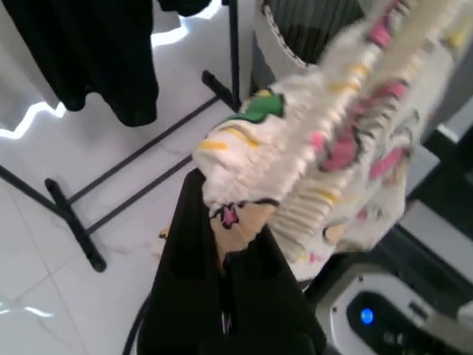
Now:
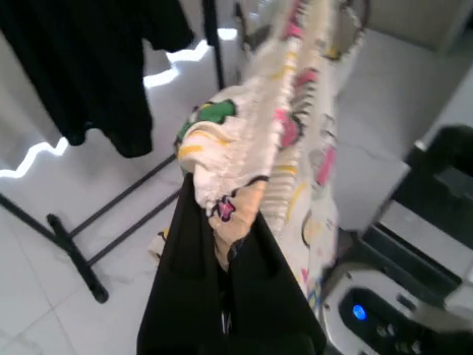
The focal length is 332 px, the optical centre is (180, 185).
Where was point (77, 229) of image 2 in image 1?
[76, 196]
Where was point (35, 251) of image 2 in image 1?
[32, 216]
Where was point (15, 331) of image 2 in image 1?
[13, 295]
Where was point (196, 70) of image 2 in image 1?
[207, 29]
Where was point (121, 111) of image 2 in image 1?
[125, 77]
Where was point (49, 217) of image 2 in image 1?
[47, 181]
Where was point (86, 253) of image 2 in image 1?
[85, 221]
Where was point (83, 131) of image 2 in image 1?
[83, 96]
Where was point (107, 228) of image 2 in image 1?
[106, 196]
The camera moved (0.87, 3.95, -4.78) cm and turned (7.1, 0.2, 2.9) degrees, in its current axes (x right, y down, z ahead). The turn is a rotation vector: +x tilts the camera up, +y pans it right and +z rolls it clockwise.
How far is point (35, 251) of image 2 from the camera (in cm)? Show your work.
In image 1: (32, 216)
Lens distortion: small
Corrected for the turn = (32, 216) rotated by (-7.1, -0.2, -2.9) degrees = (30, 266)
Disparity in y = 266 - 251 = 15 px
Pixels from centre = 266 - 185 = 81 px
Depth = (focal length * move down - pixels from centre * move ahead) / disparity = (332 * 3.95 - 81 * (-4.78)) / 15 = (1311.4 - (-387.18)) / 15 = 1698.58 / 15 = 113.2 cm
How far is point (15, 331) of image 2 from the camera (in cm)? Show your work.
In image 1: (13, 295)
Lens distortion: small
Corrected for the turn = (13, 295) rotated by (-7.1, -0.2, -2.9) degrees = (10, 352)
Disparity in y = 352 - 331 = 21 px
Pixels from centre = 352 - 185 = 167 px
Depth = (focal length * move down - pixels from centre * move ahead) / disparity = (332 * 3.95 - 167 * (-4.78)) / 21 = (1311.4 - (-798.26)) / 21 = 2109.66 / 21 = 100.5 cm
